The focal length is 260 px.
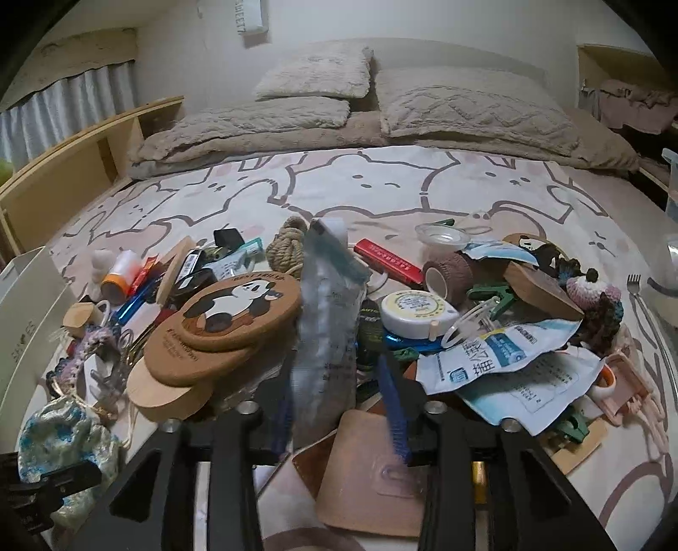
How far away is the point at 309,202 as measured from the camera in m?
0.372

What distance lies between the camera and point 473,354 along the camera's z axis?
5.13 inches

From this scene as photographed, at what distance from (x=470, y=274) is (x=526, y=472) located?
15.9cm

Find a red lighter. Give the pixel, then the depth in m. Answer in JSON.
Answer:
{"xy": [390, 263], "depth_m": 0.239}

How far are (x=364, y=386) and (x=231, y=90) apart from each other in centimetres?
132.9

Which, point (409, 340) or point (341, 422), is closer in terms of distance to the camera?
point (341, 422)

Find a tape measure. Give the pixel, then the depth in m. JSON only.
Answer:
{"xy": [418, 312], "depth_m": 0.178}

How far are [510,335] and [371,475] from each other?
0.362ft

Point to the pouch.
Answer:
(64, 437)

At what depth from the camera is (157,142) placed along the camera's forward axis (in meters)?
0.677

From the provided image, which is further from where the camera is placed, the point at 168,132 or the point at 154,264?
the point at 168,132

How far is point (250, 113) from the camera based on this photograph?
642 mm

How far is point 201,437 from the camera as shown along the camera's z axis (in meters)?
0.065

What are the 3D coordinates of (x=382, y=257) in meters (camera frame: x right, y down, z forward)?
(0.038, -0.031, 0.243)

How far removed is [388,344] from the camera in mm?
176

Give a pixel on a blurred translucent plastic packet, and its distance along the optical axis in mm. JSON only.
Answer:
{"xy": [326, 305], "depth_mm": 107}

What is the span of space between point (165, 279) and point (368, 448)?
268mm

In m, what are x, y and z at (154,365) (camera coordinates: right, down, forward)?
(-0.118, 0.047, 0.128)

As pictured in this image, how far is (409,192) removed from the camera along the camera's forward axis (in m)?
0.377

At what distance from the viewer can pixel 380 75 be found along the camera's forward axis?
706 millimetres

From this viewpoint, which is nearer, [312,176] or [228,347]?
[228,347]
